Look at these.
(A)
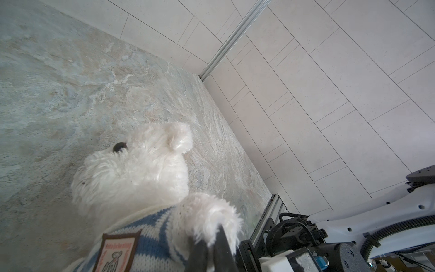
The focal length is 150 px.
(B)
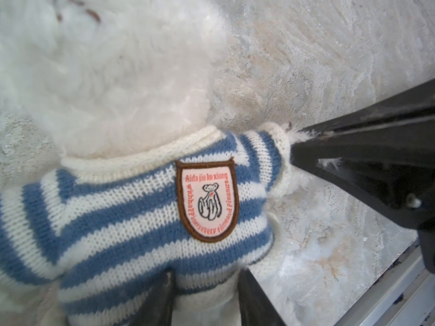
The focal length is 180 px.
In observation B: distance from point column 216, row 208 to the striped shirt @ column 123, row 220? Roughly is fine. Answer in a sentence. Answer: The actual distance between point column 216, row 208 and the striped shirt @ column 123, row 220 is close to 4 centimetres.
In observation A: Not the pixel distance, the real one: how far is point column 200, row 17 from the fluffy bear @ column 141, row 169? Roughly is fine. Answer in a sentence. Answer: The segment joining point column 200, row 17 and the fluffy bear @ column 141, row 169 has a length of 69 centimetres.
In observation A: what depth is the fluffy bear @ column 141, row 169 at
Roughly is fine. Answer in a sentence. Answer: The fluffy bear @ column 141, row 169 sits 15 centimetres from the camera.
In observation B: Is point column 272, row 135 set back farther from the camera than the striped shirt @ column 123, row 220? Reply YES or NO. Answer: YES
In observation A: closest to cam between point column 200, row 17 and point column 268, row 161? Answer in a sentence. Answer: Between point column 200, row 17 and point column 268, row 161, the one more in the foreground is point column 200, row 17.
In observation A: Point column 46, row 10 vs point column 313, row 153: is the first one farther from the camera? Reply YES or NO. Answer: NO
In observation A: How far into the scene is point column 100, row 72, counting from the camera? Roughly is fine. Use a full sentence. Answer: The camera's distance to point column 100, row 72 comes out to 37 centimetres.
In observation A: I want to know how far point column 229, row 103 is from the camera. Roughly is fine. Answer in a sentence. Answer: Point column 229, row 103 lies at roughly 84 centimetres from the camera.
